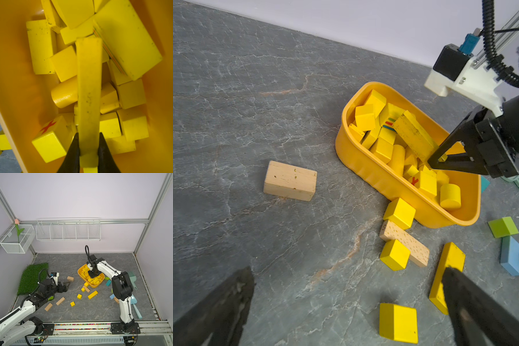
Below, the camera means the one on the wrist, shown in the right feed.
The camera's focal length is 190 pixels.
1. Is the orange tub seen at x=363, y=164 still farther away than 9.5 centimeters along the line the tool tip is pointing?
Yes
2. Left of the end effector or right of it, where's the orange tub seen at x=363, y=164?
right
